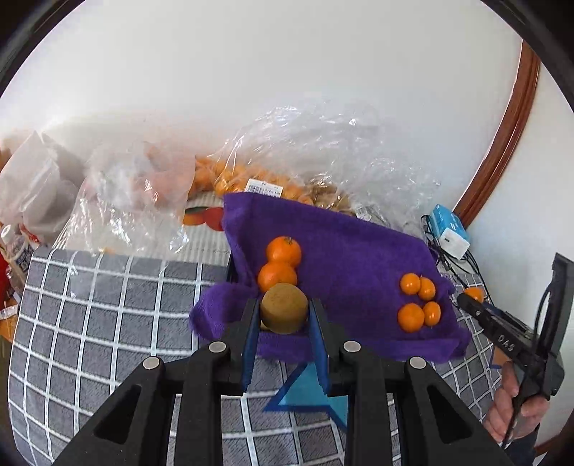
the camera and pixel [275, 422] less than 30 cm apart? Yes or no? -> Yes.
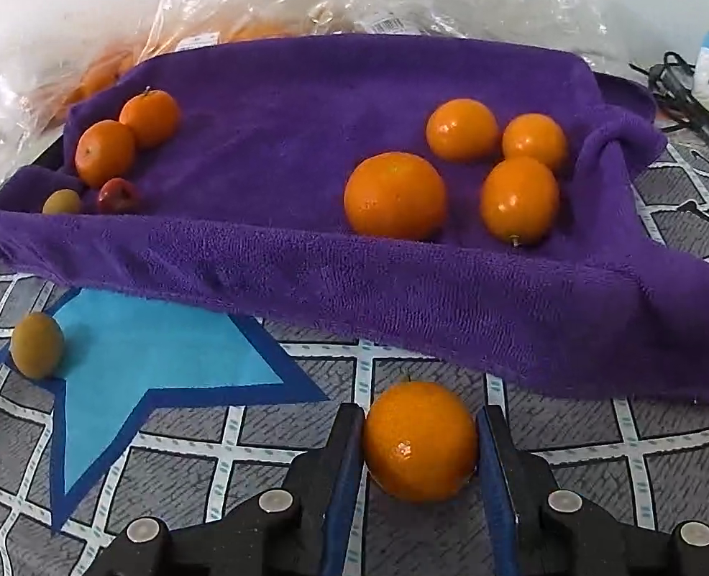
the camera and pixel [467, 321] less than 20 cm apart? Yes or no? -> Yes.
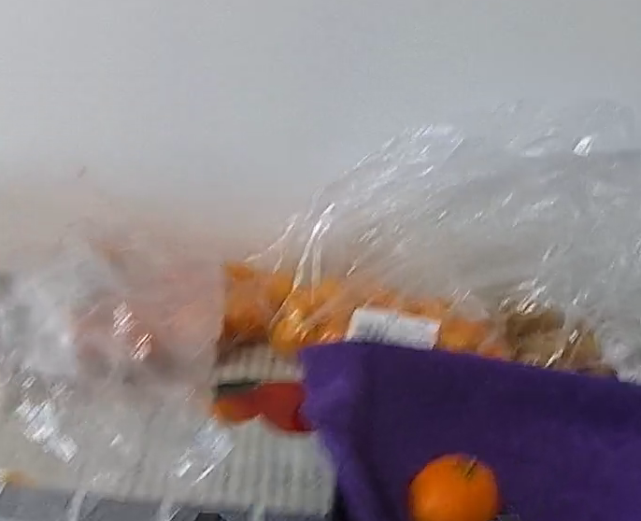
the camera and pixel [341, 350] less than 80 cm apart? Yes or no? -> Yes.
